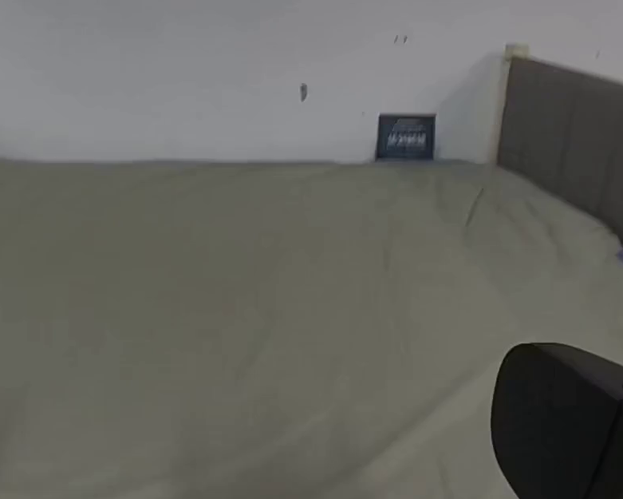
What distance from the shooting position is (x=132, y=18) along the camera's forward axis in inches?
39.81

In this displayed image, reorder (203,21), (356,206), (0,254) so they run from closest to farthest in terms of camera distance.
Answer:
(0,254) → (356,206) → (203,21)

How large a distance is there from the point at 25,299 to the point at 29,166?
626mm

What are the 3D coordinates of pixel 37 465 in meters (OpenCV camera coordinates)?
(-0.249, 0.230, 0.368)

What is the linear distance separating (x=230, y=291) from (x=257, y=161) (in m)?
0.668

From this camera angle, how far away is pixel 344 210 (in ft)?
3.081

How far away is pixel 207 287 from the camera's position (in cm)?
66.7

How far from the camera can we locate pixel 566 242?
782 millimetres

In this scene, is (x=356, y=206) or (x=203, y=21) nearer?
(x=356, y=206)

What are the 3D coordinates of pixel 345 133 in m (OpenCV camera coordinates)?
(0.101, -0.325, 1.262)

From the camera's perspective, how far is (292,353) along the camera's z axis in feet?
1.854

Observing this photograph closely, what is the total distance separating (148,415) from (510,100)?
116.7 centimetres

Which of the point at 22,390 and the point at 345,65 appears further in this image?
the point at 345,65

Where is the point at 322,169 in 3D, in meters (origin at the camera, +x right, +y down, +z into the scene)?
(0.030, -0.204, 1.159)

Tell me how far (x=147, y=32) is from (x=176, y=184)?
435 millimetres

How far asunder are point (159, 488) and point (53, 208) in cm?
65.7

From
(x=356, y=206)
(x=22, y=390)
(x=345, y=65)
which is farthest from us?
(x=345, y=65)

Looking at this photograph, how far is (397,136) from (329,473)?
104.1cm

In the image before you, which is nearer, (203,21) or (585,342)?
(585,342)

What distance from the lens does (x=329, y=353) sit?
0.570 metres

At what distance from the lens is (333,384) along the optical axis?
1.723ft

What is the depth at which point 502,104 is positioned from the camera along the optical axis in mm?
1203

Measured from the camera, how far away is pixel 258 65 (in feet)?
3.700
